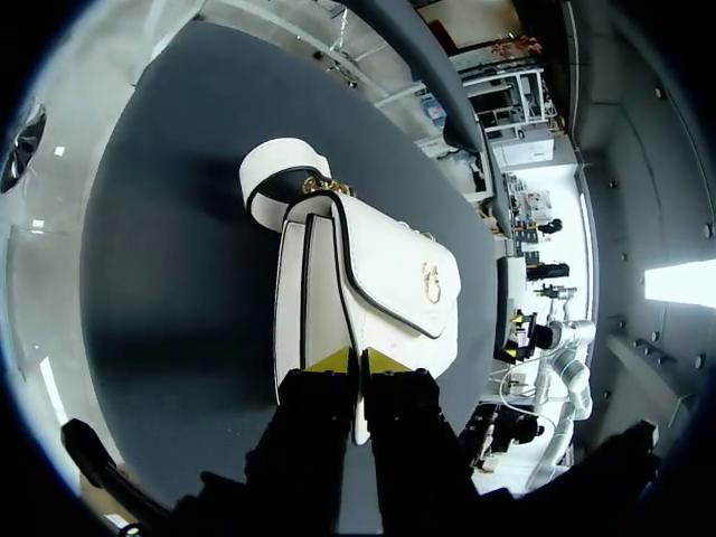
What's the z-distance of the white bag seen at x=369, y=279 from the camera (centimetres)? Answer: It's roughly 11.8 centimeters from the lens.
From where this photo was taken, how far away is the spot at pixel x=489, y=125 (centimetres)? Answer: It's 330.6 centimeters away.
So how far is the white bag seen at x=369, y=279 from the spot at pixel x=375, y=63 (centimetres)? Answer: 237.7 centimeters
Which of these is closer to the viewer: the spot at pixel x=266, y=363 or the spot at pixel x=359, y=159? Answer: The spot at pixel x=266, y=363 is nearer.
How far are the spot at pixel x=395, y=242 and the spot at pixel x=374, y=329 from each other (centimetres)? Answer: Straight line: 5.4 centimeters.
